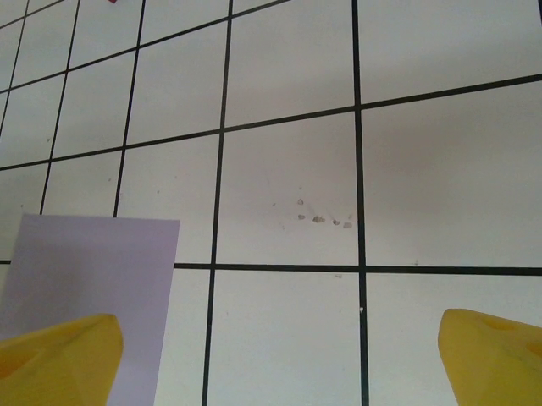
Operator: Please report the distance between the lens and the paper at (93, 270).
Robot: ~275 mm
Operator: Between the surface at (316, 201) and the surface at (516, 184), what's closest to the camera?
Robot: The surface at (516, 184)
Operator: From the camera's point of view, is the surface at (452, 168) or the surface at (30, 100) farther away?
Robot: The surface at (30, 100)
